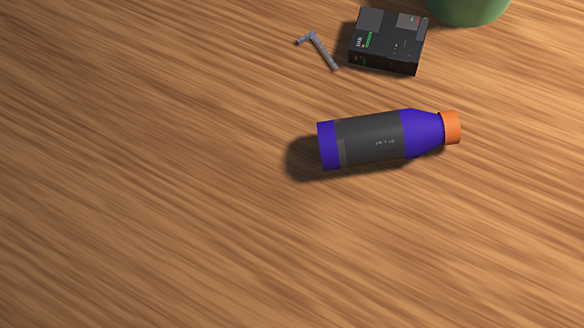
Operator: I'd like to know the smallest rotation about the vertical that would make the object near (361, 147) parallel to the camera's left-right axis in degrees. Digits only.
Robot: 7
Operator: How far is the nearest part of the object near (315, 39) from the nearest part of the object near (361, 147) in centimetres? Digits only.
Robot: 6.1
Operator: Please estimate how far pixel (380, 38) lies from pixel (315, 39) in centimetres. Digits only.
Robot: 6.8
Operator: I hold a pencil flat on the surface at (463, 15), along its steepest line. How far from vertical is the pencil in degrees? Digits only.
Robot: 2
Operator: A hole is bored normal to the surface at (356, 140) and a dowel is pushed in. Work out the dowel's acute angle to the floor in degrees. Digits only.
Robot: 74
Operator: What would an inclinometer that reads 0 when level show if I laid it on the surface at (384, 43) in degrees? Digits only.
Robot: 0
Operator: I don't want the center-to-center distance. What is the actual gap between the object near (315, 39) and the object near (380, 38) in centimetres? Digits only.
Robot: 1.0
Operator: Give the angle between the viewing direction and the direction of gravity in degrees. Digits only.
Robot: 17
